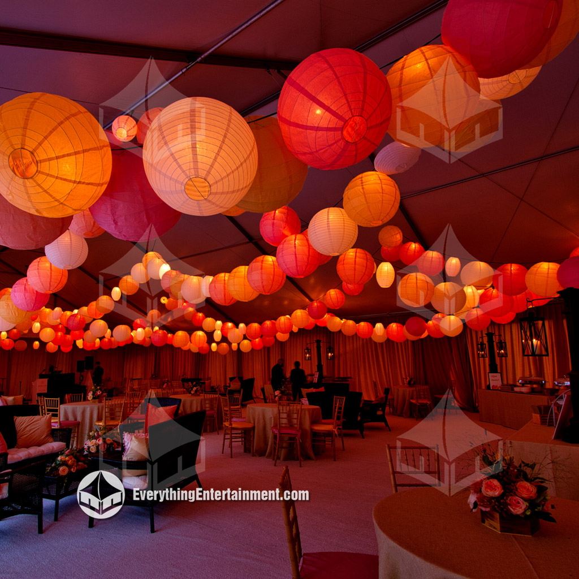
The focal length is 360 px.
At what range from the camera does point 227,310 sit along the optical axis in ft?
43.6

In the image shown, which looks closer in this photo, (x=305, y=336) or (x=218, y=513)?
(x=218, y=513)

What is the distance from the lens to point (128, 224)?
2.05 metres

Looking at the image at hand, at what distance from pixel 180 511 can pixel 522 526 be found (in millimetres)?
3523

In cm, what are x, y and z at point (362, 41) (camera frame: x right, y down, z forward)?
(67, -230, 336)

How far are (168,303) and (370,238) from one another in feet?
16.3

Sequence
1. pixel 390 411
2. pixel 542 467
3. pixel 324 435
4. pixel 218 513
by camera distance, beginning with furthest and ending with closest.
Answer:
pixel 390 411 > pixel 324 435 > pixel 218 513 > pixel 542 467

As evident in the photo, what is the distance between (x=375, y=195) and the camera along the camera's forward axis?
2.84 meters

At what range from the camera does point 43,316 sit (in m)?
7.86

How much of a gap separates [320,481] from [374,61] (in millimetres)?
5250

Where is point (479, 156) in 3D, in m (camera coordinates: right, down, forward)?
(2.73, -1.92, 5.21)

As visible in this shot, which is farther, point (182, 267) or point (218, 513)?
point (182, 267)

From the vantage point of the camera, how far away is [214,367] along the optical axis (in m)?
18.3

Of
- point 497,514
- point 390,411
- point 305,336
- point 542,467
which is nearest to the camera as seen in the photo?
point 497,514

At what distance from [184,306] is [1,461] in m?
5.45

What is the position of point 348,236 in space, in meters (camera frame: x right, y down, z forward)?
(0.50, -0.46, 3.10)

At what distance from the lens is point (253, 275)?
3.88 meters

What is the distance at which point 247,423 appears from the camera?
6973mm

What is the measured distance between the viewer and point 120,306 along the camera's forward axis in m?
14.0

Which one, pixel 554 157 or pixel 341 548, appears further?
pixel 554 157

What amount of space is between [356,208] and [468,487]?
6.92 ft

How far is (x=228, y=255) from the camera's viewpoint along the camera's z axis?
9.19 metres

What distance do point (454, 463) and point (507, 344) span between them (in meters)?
7.39
